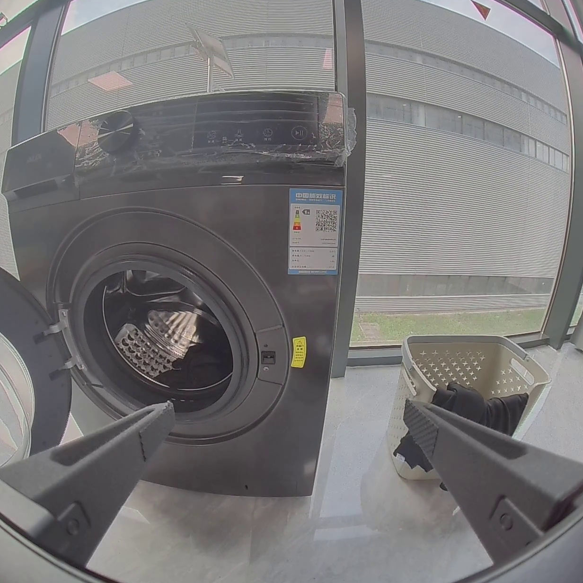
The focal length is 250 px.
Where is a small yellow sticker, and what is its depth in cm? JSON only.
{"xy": [298, 361], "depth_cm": 36.8}
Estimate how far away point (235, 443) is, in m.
0.43
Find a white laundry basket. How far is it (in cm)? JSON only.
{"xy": [493, 366], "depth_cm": 61.2}
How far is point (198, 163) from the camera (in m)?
0.28
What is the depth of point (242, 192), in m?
0.29
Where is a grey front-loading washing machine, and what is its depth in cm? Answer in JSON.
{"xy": [178, 230], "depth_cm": 31.1}
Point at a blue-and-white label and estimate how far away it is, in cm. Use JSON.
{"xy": [313, 220], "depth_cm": 30.4}
